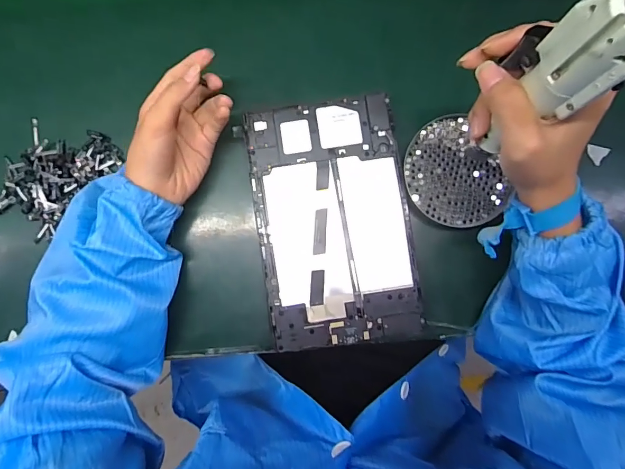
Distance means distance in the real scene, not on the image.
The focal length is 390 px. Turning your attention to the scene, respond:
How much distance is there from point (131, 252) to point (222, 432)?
0.18m

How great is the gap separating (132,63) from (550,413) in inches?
21.64

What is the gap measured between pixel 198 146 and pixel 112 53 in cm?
18.0

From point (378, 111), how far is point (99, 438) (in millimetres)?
390

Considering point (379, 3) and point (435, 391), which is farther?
point (435, 391)

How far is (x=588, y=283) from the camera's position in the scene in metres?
0.31

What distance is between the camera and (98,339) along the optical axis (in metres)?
0.35

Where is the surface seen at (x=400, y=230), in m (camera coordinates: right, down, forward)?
(0.088, -0.004, 0.390)

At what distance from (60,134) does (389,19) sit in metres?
0.39

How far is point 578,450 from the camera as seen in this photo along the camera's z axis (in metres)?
0.30

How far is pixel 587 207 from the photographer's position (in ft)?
1.01

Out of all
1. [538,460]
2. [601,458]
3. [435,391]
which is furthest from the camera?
[435,391]

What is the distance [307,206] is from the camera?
1.274 ft

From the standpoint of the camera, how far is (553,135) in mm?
247

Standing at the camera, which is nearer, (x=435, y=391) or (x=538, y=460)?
(x=538, y=460)

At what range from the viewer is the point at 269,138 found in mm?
392

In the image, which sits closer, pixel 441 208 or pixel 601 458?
pixel 601 458

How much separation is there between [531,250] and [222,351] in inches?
12.15

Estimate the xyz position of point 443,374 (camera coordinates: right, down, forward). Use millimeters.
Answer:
(190, 203, 563)

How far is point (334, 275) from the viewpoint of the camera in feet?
1.27

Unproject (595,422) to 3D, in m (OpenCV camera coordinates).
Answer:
(0.228, 0.151, 0.313)

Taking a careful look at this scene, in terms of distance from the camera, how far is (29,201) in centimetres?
41.4

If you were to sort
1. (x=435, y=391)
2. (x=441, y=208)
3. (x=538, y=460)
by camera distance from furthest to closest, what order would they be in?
(x=435, y=391)
(x=441, y=208)
(x=538, y=460)
